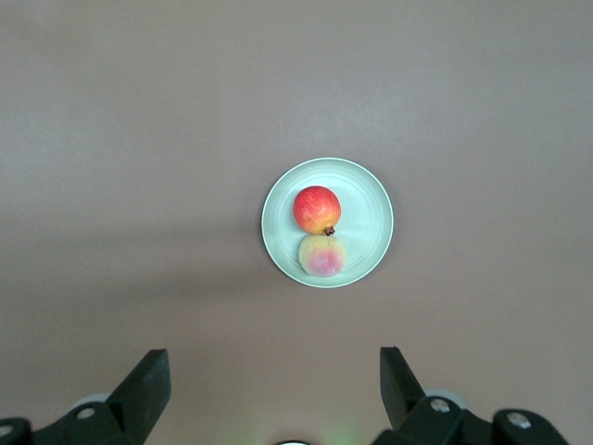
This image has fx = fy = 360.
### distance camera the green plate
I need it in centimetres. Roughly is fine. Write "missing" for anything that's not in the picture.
63 centimeters

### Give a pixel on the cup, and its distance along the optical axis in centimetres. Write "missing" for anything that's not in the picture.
missing

